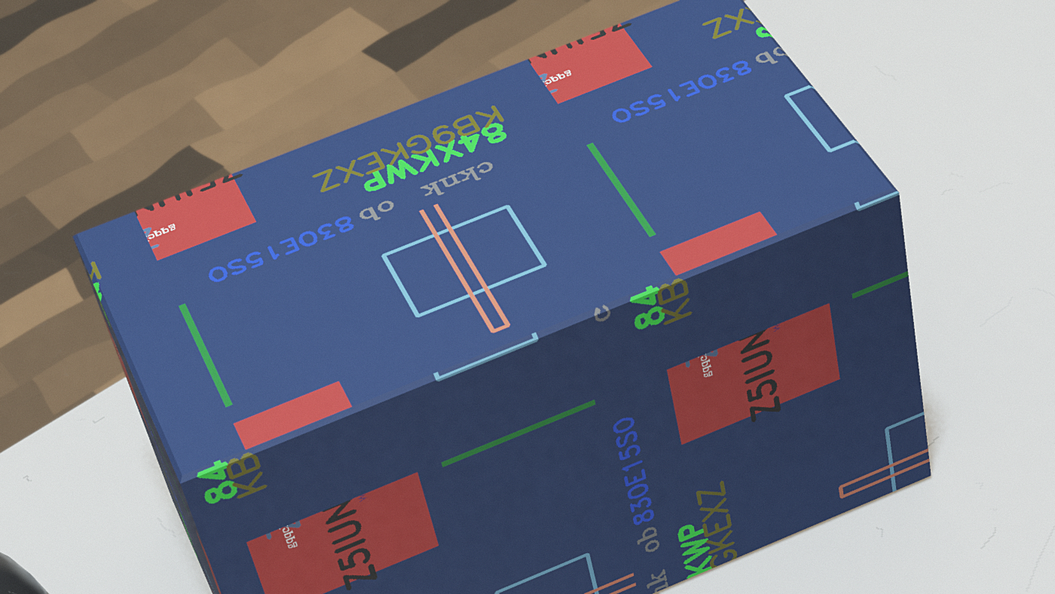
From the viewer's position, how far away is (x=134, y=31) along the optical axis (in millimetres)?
1911

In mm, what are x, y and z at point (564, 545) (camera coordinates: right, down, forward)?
(6, 43, 500)

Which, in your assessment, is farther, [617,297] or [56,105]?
[56,105]

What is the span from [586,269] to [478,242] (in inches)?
0.83

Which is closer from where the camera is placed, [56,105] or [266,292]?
[266,292]

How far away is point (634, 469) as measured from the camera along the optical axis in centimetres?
49.5

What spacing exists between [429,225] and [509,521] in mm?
52

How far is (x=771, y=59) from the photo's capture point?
1.668 feet

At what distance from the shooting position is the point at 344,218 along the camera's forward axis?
1.630 feet

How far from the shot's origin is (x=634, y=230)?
18.96 inches

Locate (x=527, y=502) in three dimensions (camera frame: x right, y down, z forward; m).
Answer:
(0.000, 0.035, 0.490)

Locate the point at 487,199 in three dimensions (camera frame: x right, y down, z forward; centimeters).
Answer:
(-0.7, -1.7, 49.4)

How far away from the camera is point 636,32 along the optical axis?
520 millimetres

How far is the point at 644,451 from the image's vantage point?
0.493 metres

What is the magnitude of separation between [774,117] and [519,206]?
0.047m

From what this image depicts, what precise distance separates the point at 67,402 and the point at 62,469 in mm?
1105

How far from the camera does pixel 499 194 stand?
49.4 cm

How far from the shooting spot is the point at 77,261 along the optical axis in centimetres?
174.8

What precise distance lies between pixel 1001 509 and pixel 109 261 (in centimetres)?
16.5

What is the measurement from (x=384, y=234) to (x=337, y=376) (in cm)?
3.4
